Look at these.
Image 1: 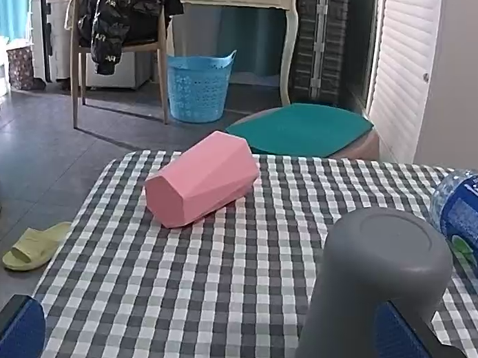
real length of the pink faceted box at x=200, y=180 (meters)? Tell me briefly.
Estimated 0.109 metres.
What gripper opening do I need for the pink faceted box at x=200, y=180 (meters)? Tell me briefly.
Close to 0.059 metres.
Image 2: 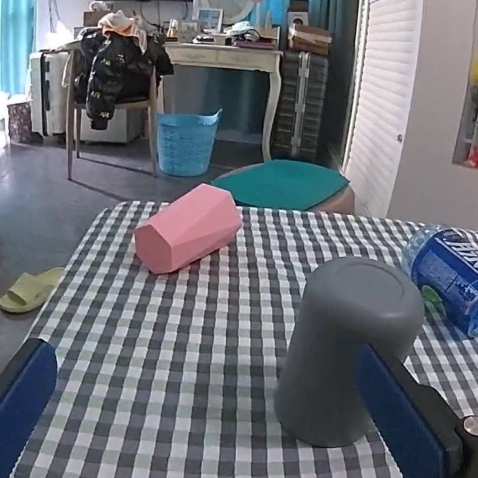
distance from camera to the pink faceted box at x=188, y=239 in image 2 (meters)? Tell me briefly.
About 0.358 metres.
